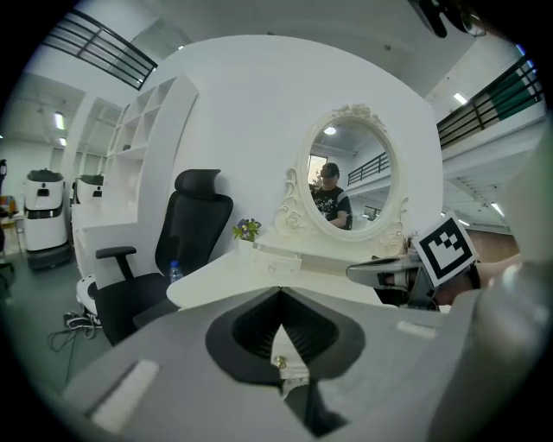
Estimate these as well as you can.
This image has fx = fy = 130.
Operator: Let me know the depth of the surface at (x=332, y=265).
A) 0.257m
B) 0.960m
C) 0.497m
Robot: C) 0.497m
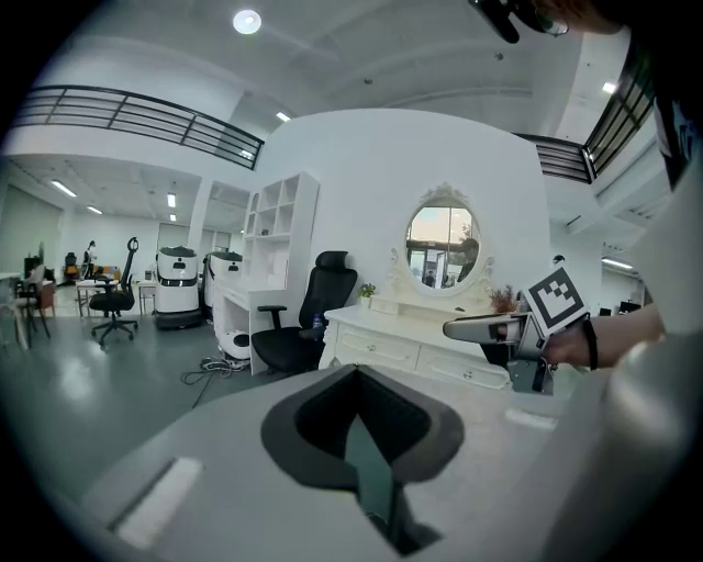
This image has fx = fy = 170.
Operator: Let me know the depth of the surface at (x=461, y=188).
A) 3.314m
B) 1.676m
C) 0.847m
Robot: C) 0.847m
